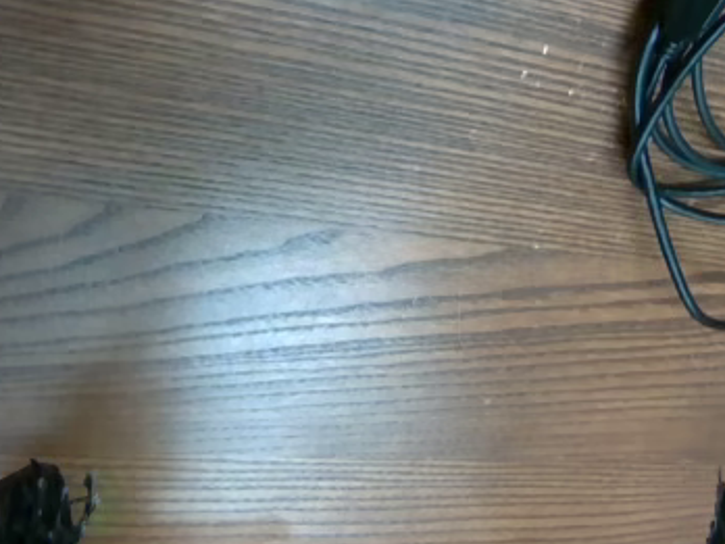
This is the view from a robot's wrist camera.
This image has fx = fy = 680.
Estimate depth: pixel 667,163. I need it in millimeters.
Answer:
That's 264 mm.
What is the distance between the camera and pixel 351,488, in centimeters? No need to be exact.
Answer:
Maybe 34 cm.
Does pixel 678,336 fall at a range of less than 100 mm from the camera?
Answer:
no
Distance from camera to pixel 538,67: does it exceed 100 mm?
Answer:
yes
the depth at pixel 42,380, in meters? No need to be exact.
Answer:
0.28 m, roughly.
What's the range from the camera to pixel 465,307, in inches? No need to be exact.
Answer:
I'd say 11 in.
